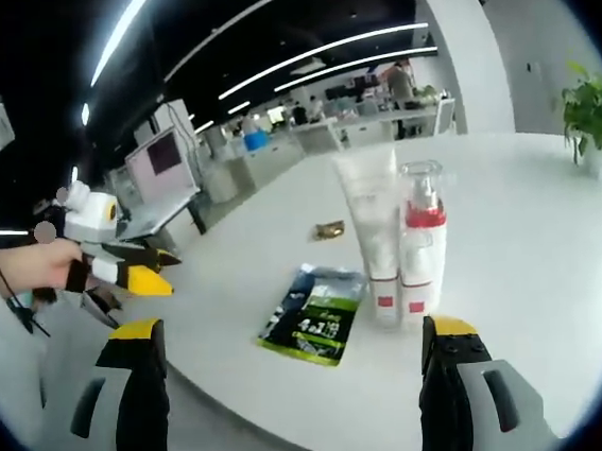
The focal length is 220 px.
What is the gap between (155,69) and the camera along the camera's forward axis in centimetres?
39.3

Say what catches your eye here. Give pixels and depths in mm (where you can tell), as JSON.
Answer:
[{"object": "green-and-black sachet", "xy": [316, 311], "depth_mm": 278}, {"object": "round white table", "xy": [551, 287]}, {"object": "red collar", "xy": [426, 219], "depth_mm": 171}, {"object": "white tube", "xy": [372, 233]}]

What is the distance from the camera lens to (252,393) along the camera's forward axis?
0.642ft

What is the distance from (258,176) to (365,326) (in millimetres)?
2995

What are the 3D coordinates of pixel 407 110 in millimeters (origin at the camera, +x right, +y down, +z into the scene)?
(1439, -1528, 2495)

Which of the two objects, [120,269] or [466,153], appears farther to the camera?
[466,153]

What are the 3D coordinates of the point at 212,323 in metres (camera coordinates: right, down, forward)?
(-0.140, 0.158, 0.318)

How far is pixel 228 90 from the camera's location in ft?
13.282

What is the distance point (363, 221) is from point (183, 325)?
34.4 cm

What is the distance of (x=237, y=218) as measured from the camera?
2.397ft

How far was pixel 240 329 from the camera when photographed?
0.292 meters

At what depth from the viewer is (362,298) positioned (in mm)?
275

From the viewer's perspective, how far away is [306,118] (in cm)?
440.4

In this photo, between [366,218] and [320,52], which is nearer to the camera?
[366,218]

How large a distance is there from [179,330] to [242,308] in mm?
127

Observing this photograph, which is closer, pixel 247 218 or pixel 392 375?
pixel 392 375

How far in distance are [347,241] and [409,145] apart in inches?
28.37

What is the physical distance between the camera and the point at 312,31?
2823mm
